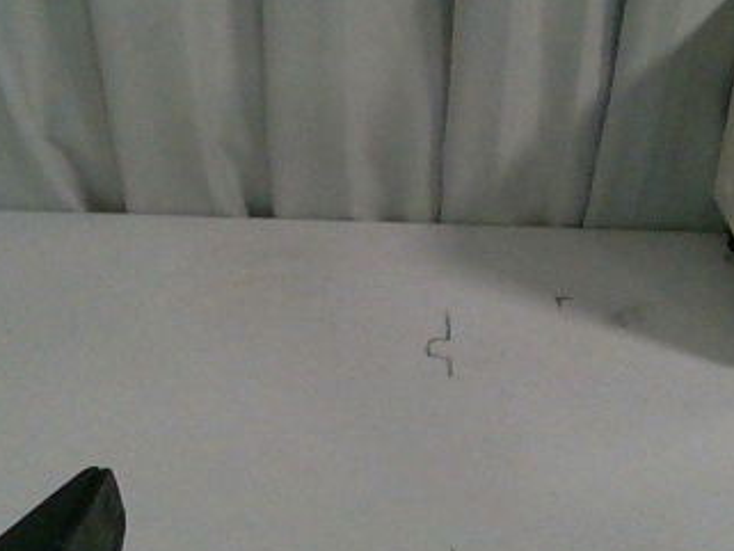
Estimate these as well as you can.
Please estimate how far the spot at x=341, y=506 lies from the spot at x=332, y=147. I need it in mm. A rough figure will do. Return JSON. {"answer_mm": 289}
Please determine how far apart the spot at x=591, y=250 and the spot at x=497, y=51 are. I need it in mm. A rough figure will do. Return JSON. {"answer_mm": 161}
Does the spot at x=591, y=250 or the spot at x=341, y=506 sit farther from the camera? Return JSON. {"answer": "spot at x=591, y=250"}
How far off is the spot at x=58, y=280 from whoever took this picture, in mm? A rough figure will do. Return JSON. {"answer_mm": 640}
Where along the depth axis is the spot at x=138, y=472, counting from the camera, in mm? A rough figure will do. Return JSON. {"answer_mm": 487}
At what distance from the camera does the spot at x=332, y=147 appear, in mm? A rough figure will do. Return JSON. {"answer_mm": 662}
From where this photo was taken, how far away is the spot at x=497, y=51, in mm? A rough figure will do. Return JSON. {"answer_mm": 611}
